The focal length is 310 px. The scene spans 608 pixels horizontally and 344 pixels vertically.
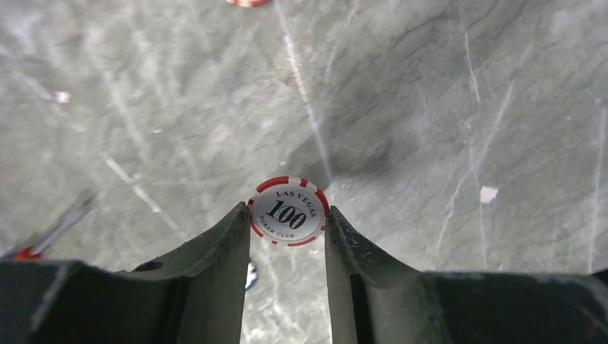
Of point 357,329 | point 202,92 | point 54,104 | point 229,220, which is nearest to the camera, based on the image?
point 357,329

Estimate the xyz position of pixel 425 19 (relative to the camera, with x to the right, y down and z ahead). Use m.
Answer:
(0.052, -0.066, 0.132)

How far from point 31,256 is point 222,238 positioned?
22.6 cm

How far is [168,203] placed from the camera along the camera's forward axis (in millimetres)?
200

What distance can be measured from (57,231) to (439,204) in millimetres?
268

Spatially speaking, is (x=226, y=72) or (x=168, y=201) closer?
(x=226, y=72)

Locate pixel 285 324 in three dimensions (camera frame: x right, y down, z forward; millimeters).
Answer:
(-13, 111, 229)

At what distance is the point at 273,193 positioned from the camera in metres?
0.142

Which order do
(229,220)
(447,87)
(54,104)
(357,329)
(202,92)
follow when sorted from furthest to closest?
(54,104) → (202,92) → (447,87) → (229,220) → (357,329)

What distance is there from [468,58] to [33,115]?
0.247m

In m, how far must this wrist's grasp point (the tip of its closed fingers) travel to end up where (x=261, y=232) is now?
0.019

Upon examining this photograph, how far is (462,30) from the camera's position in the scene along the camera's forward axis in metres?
0.131

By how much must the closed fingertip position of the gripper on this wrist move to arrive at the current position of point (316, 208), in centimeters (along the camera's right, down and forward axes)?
(1.2, -0.1, -0.3)

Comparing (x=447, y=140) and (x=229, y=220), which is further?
(x=447, y=140)

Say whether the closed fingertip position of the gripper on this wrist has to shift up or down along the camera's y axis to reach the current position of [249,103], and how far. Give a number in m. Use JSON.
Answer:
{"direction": "up", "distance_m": 0.054}

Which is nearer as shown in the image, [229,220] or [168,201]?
[229,220]

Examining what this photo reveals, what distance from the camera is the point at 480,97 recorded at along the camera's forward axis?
5.54 inches

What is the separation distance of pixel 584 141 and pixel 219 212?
19.5cm

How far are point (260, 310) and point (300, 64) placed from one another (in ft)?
0.573

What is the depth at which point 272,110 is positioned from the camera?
0.161 m

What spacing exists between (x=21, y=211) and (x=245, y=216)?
0.213 meters

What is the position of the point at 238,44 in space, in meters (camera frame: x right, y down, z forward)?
(-0.032, -0.063, 0.150)

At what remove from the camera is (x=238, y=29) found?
5.80 inches

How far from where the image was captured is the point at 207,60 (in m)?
0.156

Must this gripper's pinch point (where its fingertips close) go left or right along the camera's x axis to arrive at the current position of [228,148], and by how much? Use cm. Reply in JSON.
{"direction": "left", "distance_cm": 3.6}

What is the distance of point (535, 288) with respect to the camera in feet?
0.107

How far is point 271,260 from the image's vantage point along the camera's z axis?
8.05 inches
